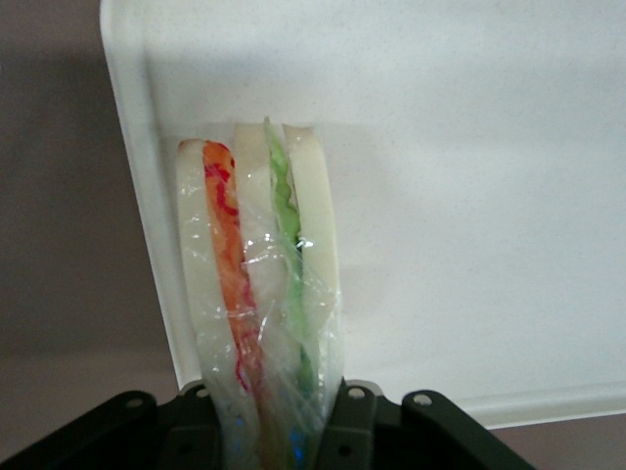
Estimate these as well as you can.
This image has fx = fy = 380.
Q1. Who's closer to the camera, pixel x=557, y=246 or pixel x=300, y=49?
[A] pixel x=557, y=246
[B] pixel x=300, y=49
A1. [B] pixel x=300, y=49

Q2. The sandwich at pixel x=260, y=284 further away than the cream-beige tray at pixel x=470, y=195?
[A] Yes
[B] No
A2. [B] No

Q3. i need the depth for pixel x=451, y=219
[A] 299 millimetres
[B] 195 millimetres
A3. [B] 195 millimetres

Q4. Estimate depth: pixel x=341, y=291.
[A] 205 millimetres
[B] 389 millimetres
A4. [A] 205 millimetres

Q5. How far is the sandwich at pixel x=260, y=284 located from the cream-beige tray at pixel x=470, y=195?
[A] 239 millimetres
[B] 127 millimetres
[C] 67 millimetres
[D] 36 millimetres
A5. [B] 127 millimetres

